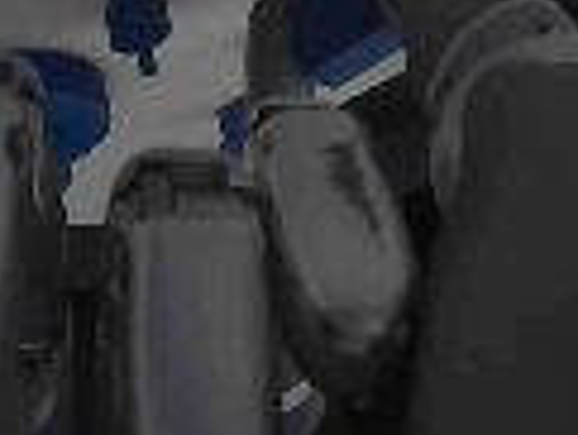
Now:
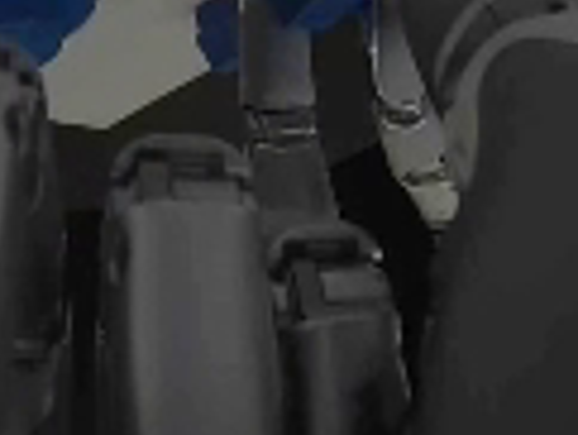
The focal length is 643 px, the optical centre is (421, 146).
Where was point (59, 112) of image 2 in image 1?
[71, 215]
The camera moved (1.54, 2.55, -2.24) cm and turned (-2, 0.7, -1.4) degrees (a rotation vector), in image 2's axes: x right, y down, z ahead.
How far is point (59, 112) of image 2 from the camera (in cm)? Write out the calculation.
Match in image 1: (71, 215)
Lens distortion: too large to triangulate
Depth ≈ 28.9 cm
